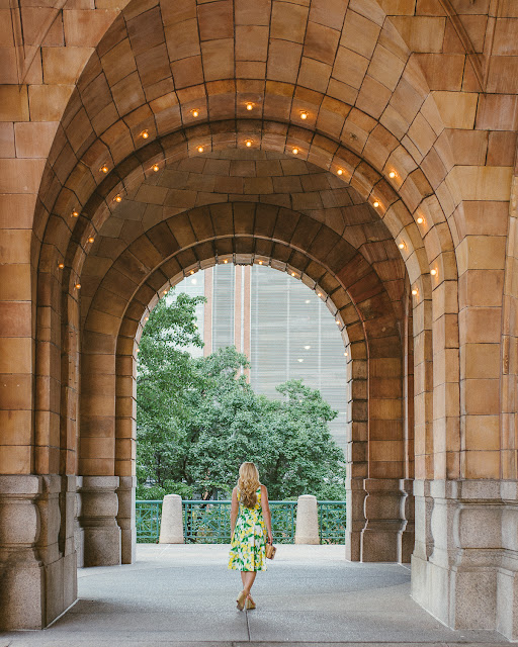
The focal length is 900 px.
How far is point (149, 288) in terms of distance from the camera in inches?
650

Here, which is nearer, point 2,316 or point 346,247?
point 2,316

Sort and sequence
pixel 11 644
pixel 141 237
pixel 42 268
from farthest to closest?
1. pixel 141 237
2. pixel 42 268
3. pixel 11 644

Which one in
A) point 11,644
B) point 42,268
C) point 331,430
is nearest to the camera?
point 11,644

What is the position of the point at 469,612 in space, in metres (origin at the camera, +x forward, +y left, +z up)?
(9.02, -2.11, -2.88)

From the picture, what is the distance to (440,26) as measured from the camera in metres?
9.16

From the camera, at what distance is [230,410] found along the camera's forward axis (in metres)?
31.4

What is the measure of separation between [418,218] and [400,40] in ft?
8.25

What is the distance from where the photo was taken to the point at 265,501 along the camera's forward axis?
10062 millimetres

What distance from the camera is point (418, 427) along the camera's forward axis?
11.0 meters

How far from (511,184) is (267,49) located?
313 cm

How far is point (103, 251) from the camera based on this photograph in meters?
16.0

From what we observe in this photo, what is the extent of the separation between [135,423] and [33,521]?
7.44m

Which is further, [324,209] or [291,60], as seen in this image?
[324,209]

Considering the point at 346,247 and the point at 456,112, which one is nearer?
the point at 456,112

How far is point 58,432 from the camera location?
10070 mm

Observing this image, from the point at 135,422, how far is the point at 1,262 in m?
7.62

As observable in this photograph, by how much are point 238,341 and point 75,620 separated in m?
38.0

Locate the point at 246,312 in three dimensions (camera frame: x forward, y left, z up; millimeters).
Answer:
(47562, 666, 559)

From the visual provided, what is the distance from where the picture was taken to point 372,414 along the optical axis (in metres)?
16.1

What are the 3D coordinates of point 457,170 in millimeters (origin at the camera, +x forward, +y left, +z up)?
(9500, -2090, 1611)

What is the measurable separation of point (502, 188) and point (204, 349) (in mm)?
38259

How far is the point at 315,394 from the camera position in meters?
34.8
